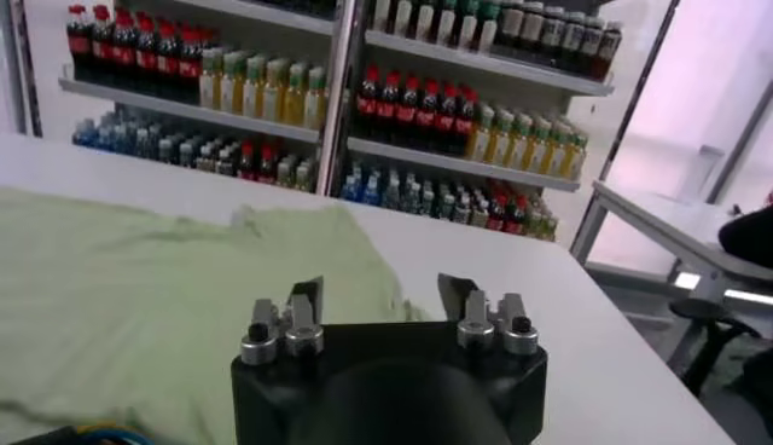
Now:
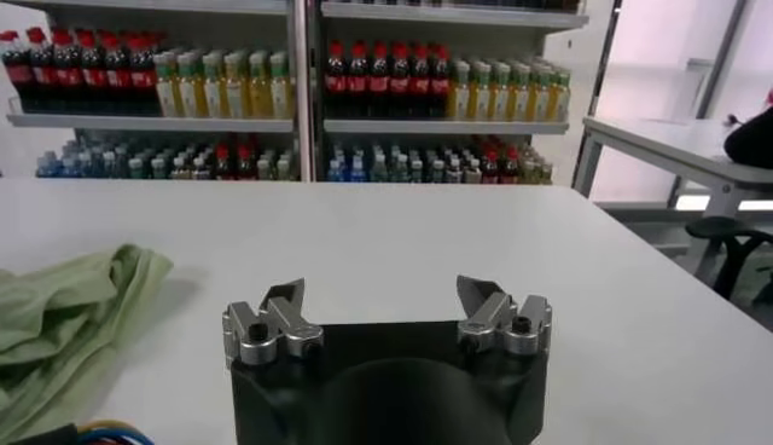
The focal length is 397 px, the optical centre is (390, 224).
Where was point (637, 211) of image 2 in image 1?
[633, 279]
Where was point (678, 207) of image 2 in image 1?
[677, 283]
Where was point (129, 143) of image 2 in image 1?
[163, 124]
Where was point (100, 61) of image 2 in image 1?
[154, 46]
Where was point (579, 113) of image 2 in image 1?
[591, 175]
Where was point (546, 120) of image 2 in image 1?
[559, 176]
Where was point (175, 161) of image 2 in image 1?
[202, 149]
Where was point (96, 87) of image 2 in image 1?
[144, 69]
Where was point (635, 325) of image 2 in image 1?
[591, 381]
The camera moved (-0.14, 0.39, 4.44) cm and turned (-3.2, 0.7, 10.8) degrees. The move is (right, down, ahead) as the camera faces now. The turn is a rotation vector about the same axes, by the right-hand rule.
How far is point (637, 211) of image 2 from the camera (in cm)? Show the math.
In image 1: (633, 279)
Lens distortion: small
Without the rotation = (633, 279) rotated by (3.2, -0.7, -10.8) degrees = (630, 211)
Parallax in x = 630 - 637 = -7 px, too small to triangulate
Depth by eye ≈ 232.6 cm
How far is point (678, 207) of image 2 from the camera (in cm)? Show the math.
In image 1: (677, 283)
Lens distortion: small
Without the rotation = (677, 283) rotated by (3.2, -0.7, -10.8) degrees = (673, 207)
Parallax in x = 673 - 678 = -5 px, too small to triangulate
Depth by eye ≈ 232.1 cm
